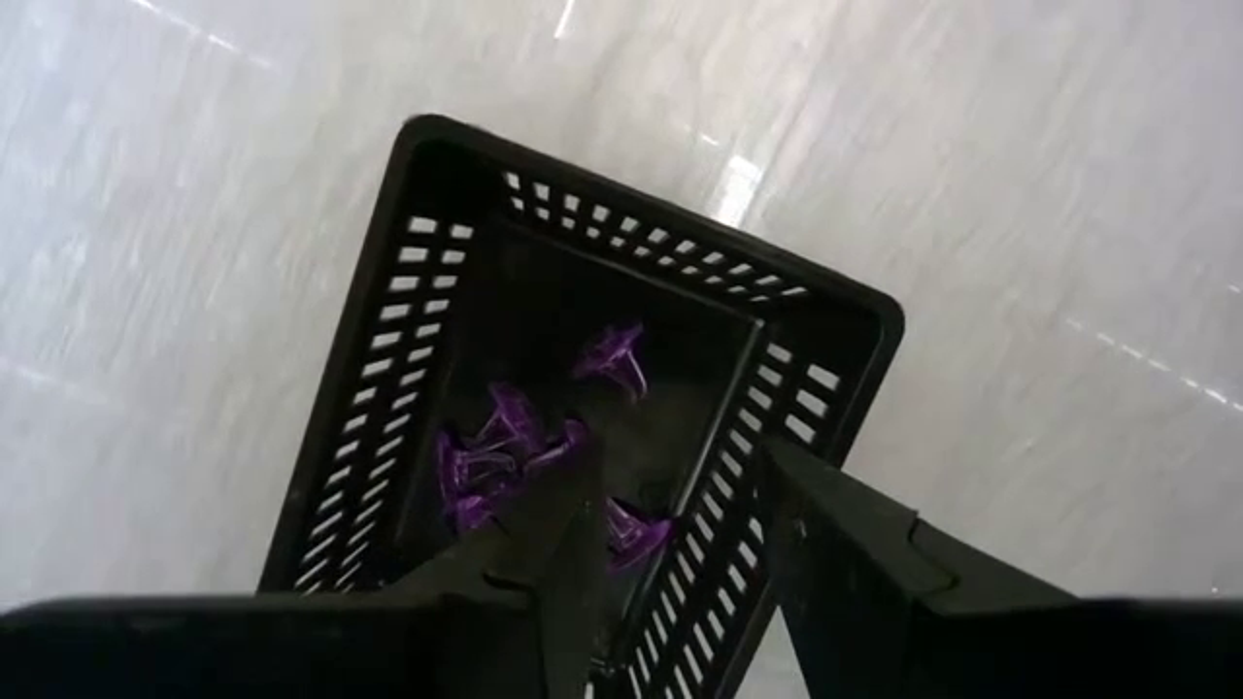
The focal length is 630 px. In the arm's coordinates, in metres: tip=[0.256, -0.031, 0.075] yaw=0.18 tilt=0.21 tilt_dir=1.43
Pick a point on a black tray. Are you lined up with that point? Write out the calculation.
Black tray: pixel (379, 389)
Where the gripper would land: (644, 379)
Gap right in the picture: about -0.067 m
Gap up in the picture: about 0.005 m
Picture right, in the arm's axes = (cos(yaw), sin(yaw)) = (cos(0.18), sin(0.18)) = (0.984, 0.179)
Picture up, in the arm's axes = (-sin(yaw), cos(yaw)) = (-0.179, 0.984)
Move = gap right * picture right + gap up * picture up = -0.067 * (0.984, 0.179) + 0.005 * (-0.179, 0.984) = (-0.067, -0.007) m
Target = tip + move = (0.256, -0.031) + (-0.067, -0.007) = (0.189, -0.038) m
Distance to move = sqrt((-0.067)^2 + (-0.007)^2) = 0.067 m
Lined up (within 0.02 m)? 0.067 >= 0.02, so no
